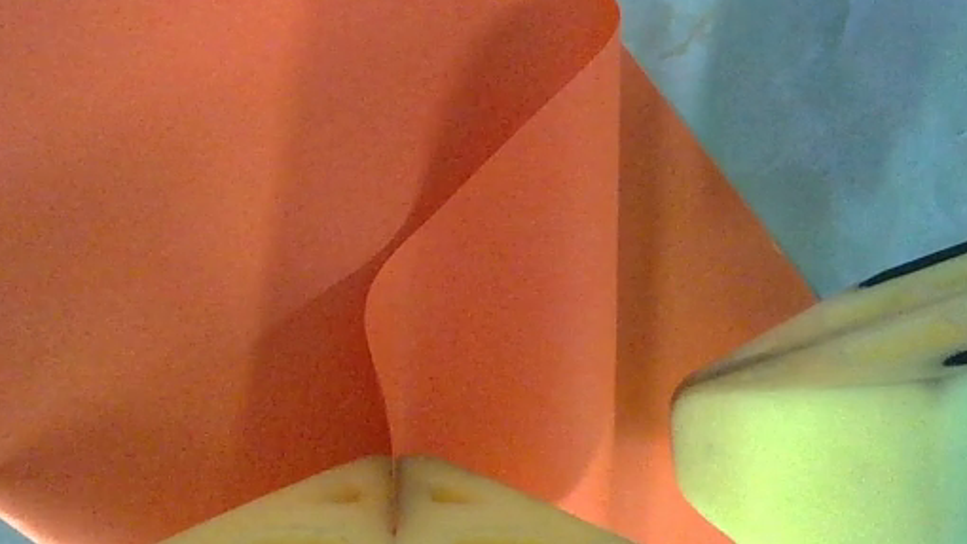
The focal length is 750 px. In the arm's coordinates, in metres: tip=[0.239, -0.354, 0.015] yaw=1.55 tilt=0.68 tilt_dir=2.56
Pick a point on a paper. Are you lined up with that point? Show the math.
Paper: at (182, 65)
Spot straight below the gripper: (393, 448)
Error right in the picture: about -0.027 m
Error up in the picture: about 0.046 m
Picture right, in the arm's axes = (cos(yaw), sin(yaw)) = (cos(1.55), sin(1.55)) = (0.021, 1.000)
Picture up, in the arm's axes = (-sin(yaw), cos(yaw)) = (-1.000, 0.021)
Move = error right * picture right + error up * picture up = -0.027 * (0.021, 1.000) + 0.046 * (-1.000, 0.021) = (-0.047, -0.026) m
Target = tip + move = (0.239, -0.354) + (-0.047, -0.026) = (0.192, -0.380) m
Distance to move = sqrt((-0.047)^2 + (-0.026)^2) = 0.054 m
Lined up (within 0.02 m)? 0.054 >= 0.02, so no
